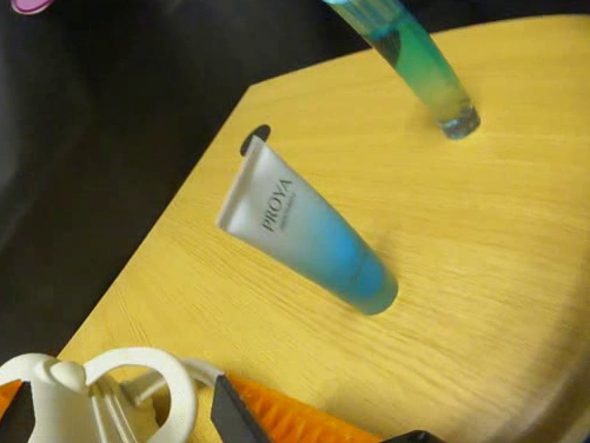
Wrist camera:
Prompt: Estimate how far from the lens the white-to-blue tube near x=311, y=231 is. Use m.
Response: about 0.154 m

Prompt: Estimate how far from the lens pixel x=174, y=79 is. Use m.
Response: about 0.487 m

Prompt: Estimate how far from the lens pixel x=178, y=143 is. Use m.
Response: about 0.505 m

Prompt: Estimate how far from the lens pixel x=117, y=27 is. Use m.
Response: about 0.426 m

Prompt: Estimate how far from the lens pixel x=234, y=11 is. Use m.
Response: about 0.525 m

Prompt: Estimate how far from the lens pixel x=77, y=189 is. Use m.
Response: about 0.426 m

